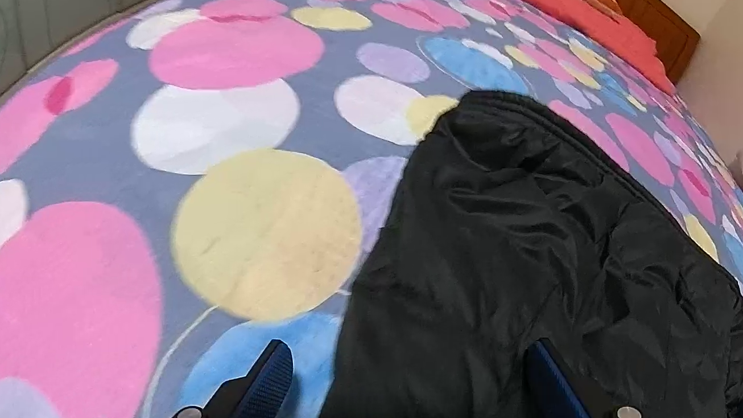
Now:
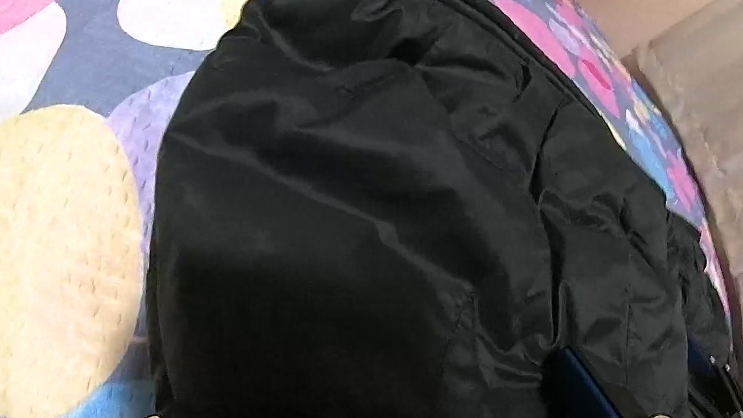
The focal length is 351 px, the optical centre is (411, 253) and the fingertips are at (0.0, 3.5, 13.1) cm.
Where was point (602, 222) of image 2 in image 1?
[653, 285]
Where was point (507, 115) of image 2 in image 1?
[579, 201]
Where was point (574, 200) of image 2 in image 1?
[630, 267]
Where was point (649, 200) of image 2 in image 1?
[707, 279]
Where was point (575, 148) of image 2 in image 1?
[637, 233]
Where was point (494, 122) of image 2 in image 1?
[570, 203]
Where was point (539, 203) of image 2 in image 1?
[604, 265]
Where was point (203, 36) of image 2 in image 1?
[399, 134]
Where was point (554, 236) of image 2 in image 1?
[621, 288]
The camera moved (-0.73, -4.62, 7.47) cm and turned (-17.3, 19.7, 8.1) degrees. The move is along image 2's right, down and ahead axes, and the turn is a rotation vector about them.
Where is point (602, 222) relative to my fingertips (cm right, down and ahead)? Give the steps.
Match in image 1: (653, 285)
Lens distortion: too large to triangulate
Depth ~ 14.8 cm
Right of the camera ~ 9.1 cm
Down from the camera ~ -1.4 cm
Offset = (right, down, depth) - fingertips = (9.1, -1.4, 14.8) - (0.0, 3.5, 13.1) = (9.1, -4.9, 1.7) cm
Between the fingers? no
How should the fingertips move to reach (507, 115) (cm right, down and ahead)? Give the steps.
Match in image 1: (579, 201)
Lens distortion: too large to triangulate
Depth ~ 12.7 cm
Right of the camera ~ 3.8 cm
Down from the camera ~ -5.4 cm
Offset = (right, down, depth) - fingertips = (3.8, -5.4, 12.7) - (0.0, 3.5, 13.1) = (3.8, -8.9, -0.4) cm
Between the fingers? no
